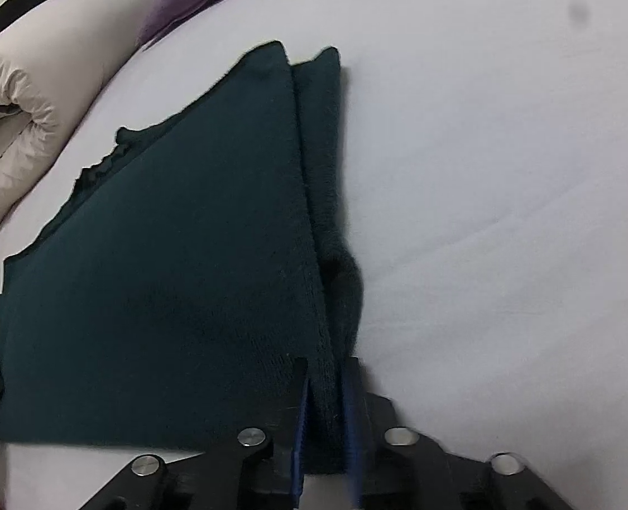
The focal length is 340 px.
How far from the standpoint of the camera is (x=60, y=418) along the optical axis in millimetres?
183

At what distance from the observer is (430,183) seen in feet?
0.51

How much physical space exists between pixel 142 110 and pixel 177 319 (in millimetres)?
352

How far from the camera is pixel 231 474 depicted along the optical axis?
0.06 meters

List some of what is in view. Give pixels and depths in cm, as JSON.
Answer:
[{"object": "sheet", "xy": [559, 204], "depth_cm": 12.1}]

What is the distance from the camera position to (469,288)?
0.12 m

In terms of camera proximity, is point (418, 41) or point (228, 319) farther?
point (418, 41)

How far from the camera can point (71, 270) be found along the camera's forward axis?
0.827ft

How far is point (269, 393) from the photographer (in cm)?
13.4

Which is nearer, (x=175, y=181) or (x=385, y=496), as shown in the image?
(x=385, y=496)

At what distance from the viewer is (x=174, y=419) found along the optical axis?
5.81 inches

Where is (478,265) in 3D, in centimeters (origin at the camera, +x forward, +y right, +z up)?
(12.7, 6.5, -0.4)

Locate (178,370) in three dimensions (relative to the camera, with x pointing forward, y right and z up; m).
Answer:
(0.160, -0.070, -0.057)

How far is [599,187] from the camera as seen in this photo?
0.11 meters

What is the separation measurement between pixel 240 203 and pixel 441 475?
0.16 m

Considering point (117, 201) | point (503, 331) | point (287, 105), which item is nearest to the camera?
point (503, 331)

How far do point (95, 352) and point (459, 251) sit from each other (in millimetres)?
225

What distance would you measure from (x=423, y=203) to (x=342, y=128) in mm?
80
